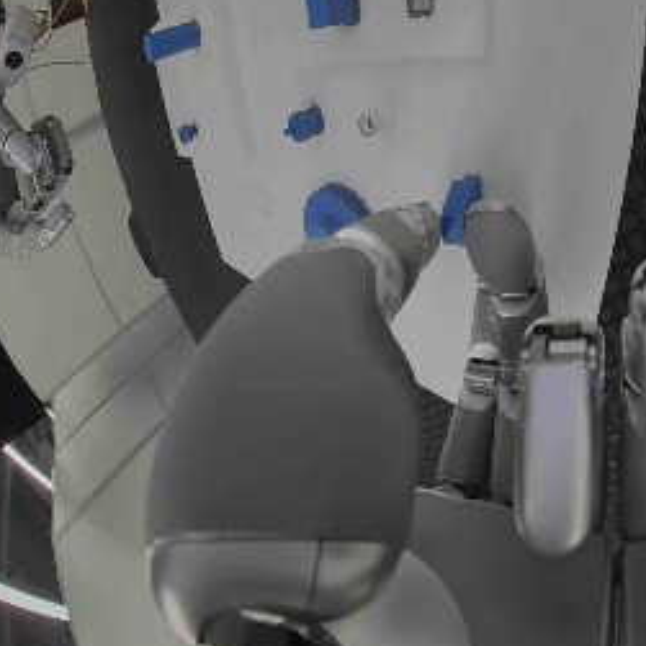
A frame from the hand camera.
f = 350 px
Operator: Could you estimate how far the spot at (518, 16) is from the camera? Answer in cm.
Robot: 8.1 cm.
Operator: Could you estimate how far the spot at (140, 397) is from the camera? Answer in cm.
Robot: 211.9 cm.
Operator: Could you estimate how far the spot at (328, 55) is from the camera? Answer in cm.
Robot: 14.5 cm.
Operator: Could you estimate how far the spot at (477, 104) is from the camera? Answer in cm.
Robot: 10.8 cm.
